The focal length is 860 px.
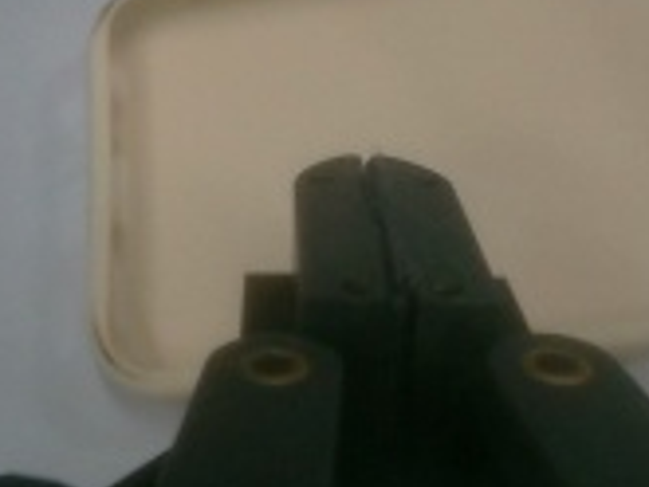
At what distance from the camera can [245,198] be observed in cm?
15.4

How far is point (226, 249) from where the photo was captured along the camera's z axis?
5.97 inches

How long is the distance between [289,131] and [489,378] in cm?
9.2

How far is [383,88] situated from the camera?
156 mm

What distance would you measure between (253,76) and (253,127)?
1.1 centimetres

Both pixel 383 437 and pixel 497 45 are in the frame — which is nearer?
pixel 383 437

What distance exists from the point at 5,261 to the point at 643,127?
0.12m

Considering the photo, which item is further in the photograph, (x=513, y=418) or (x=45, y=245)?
(x=45, y=245)

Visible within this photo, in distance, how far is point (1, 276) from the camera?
156 mm

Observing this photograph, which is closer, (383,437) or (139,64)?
(383,437)

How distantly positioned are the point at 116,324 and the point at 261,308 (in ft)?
0.23

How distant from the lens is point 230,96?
0.525 feet

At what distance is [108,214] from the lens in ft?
0.51

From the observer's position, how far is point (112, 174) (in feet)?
0.52

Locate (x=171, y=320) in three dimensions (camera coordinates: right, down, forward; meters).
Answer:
(-0.027, 0.013, 0.149)

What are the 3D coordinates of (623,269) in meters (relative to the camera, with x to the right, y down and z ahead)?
(0.049, 0.004, 0.143)

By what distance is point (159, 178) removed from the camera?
0.16m

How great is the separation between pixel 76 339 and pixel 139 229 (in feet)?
0.07

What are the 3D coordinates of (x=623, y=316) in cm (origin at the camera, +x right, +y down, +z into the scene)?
(4.8, 1.1, 14.1)

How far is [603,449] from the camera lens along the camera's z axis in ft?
0.21

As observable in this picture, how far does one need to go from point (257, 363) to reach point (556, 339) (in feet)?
0.09
